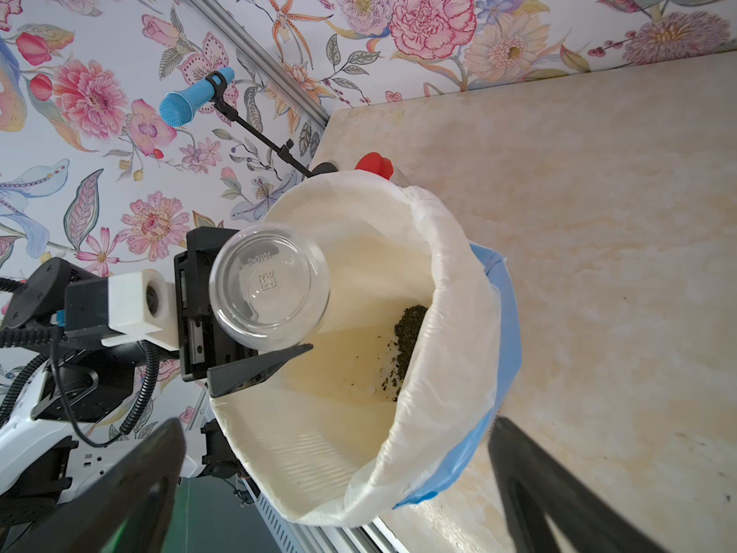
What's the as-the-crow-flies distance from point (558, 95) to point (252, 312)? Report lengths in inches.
22.5 in
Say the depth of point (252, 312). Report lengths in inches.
7.7 in
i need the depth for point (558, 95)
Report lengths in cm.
51.5 cm
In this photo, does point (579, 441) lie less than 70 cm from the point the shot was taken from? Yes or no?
yes
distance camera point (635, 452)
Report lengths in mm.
360 mm
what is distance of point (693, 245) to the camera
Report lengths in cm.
38.0 cm
